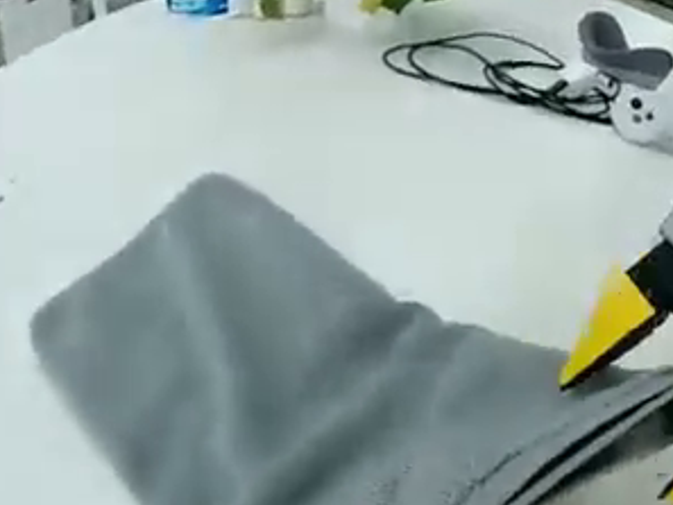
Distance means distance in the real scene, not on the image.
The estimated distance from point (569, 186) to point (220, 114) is 350 mm.
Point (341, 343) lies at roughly 249 mm from the camera.
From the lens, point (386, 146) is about 430 mm away.
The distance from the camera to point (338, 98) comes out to 504 mm.
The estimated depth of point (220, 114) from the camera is 481 mm.
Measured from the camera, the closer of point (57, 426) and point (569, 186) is point (57, 426).
